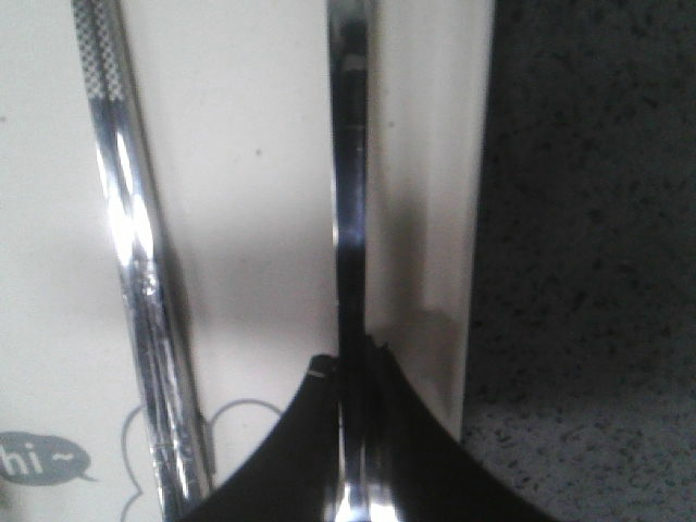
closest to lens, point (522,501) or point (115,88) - Point (522,501).
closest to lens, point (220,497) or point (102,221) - Point (220,497).
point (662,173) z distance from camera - 4.5 inches.
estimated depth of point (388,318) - 5.0 inches.
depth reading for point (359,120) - 4.3 inches.
